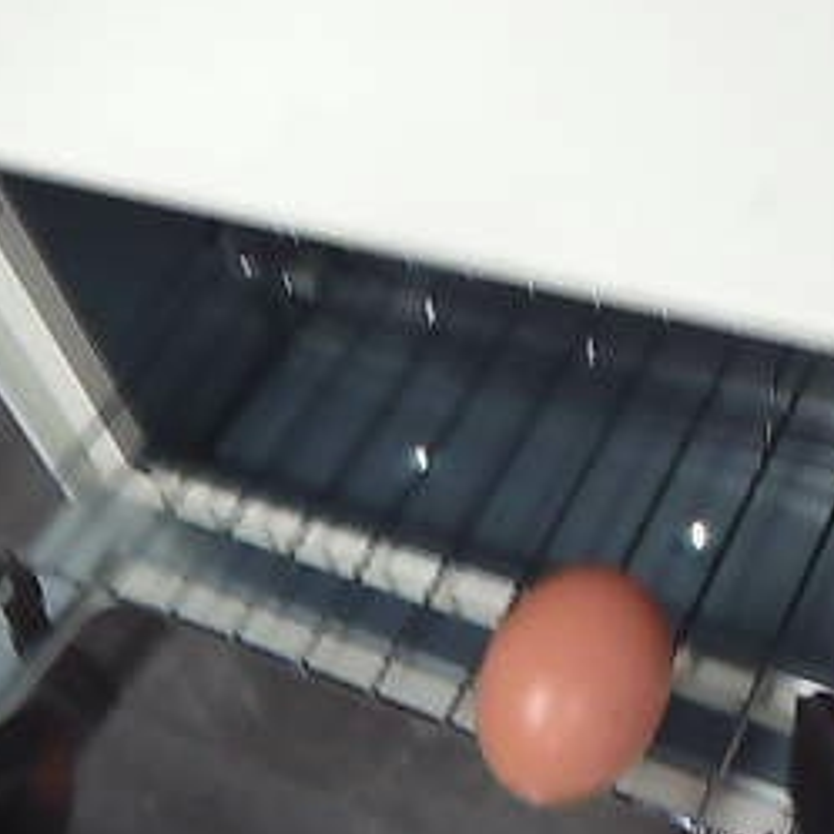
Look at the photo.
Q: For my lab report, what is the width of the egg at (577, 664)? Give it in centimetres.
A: That'd be about 4.6 centimetres.
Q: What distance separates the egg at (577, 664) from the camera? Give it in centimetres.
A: Estimated at 36.0 centimetres.
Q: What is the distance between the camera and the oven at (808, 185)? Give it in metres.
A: 0.299 metres from the camera.
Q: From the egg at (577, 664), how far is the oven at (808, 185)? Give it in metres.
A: It's about 0.129 metres.
